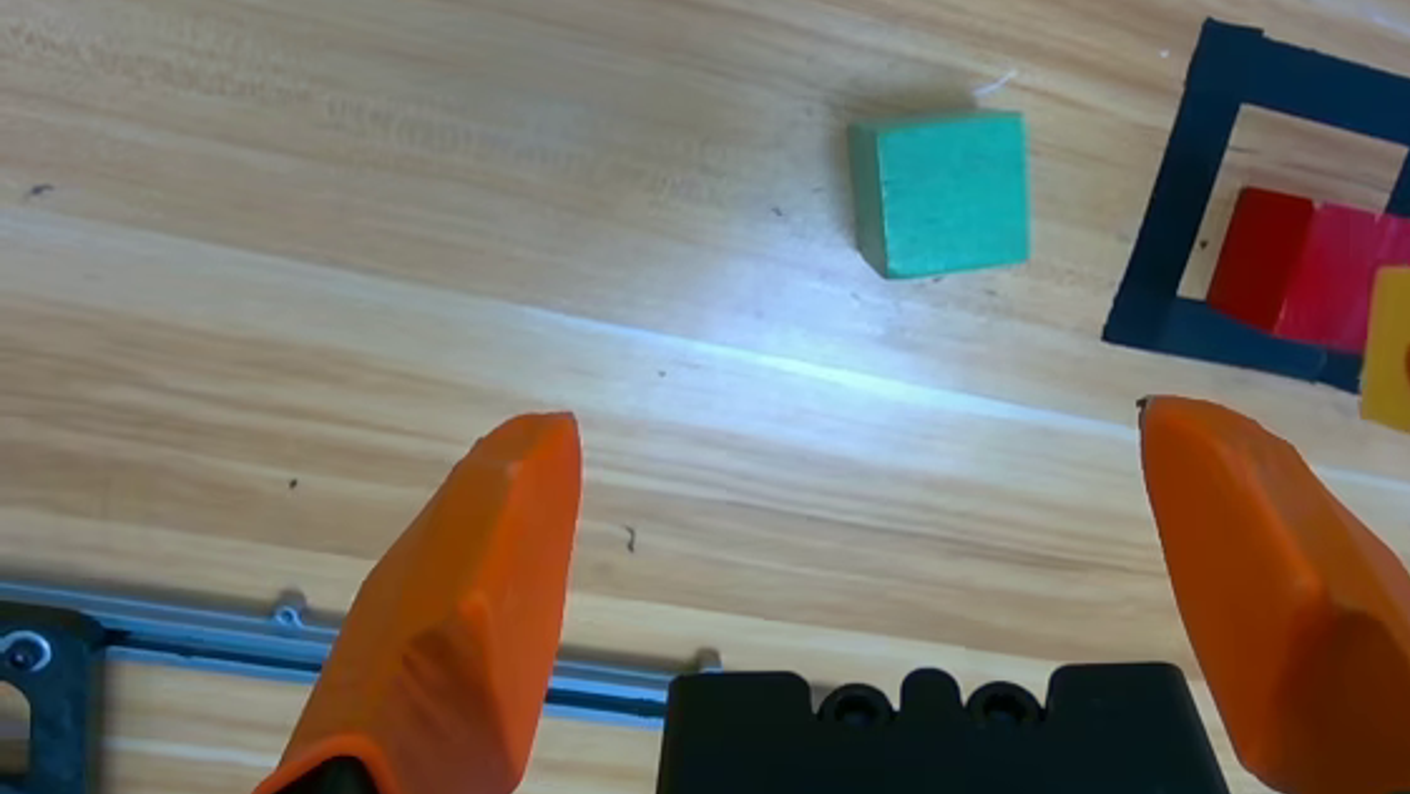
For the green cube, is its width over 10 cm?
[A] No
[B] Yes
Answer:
A
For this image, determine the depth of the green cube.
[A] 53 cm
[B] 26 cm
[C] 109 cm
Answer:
B
